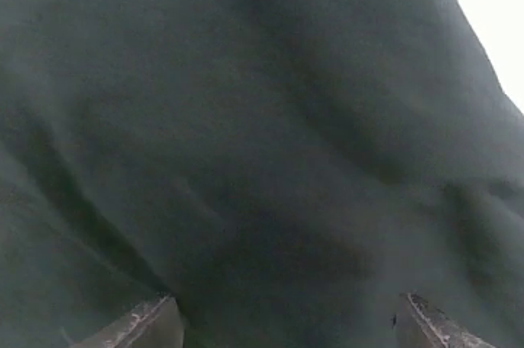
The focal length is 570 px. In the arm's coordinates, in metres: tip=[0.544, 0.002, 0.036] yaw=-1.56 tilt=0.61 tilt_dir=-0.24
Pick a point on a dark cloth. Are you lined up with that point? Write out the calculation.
Dark cloth: pixel (224, 99)
Going straight down, the gripper lands at: (285, 294)
Error right in the image ≈ -0.013 m
Error up in the image ≈ 0.052 m
Image right, in the arm's axes = (cos(yaw), sin(yaw)) = (cos(-1.56), sin(-1.56)) = (0.011, -1.000)
Image up, in the arm's axes = (-sin(yaw), cos(yaw)) = (1.000, 0.011)
Move = error right × image right + error up × image up = -0.013 × (0.011, -1.000) + 0.052 × (1.000, 0.011) = (0.052, 0.014) m
Target = tip + move = (0.544, 0.002) + (0.052, 0.014) = (0.596, 0.016) m
Distance to move = √(0.052² + 0.014²) = 0.054 m
Lined up (within 0.02 m)? 0.054 ≥ 0.02, so no
